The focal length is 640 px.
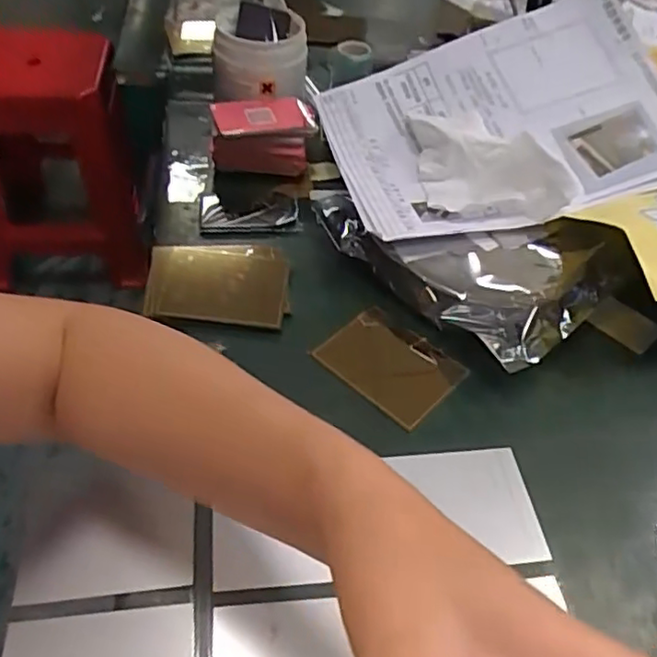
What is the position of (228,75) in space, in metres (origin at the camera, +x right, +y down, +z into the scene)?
(-0.100, -0.252, 0.635)

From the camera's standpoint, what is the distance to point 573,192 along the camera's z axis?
51.5cm

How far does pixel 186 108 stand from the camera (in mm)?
714

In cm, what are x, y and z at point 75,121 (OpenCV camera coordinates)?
(-51.5, -42.3, 129.9)

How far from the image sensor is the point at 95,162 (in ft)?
4.371

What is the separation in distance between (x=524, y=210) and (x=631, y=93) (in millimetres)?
155

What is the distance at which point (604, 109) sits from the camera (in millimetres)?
563

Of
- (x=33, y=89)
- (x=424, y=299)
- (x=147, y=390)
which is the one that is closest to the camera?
(x=147, y=390)

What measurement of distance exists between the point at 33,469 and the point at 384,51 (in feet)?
2.981

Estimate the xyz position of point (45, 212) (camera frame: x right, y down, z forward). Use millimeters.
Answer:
(-818, -337, 1841)

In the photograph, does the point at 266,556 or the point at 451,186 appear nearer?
the point at 266,556

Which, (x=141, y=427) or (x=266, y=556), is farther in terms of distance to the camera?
(x=266, y=556)

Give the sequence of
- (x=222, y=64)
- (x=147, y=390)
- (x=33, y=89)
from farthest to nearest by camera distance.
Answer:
(x=33, y=89), (x=222, y=64), (x=147, y=390)

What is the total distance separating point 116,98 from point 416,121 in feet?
2.771

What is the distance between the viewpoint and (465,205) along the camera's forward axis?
530 mm

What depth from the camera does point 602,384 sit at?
0.495 meters

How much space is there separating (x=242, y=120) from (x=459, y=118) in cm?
20.4

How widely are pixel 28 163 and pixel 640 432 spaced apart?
181.7 cm

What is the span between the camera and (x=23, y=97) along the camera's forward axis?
4.365ft

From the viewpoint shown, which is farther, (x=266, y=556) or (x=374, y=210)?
(x=374, y=210)

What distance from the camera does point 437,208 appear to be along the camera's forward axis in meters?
0.529

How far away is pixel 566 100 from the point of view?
1.883 feet

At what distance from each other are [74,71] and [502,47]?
1.045 m
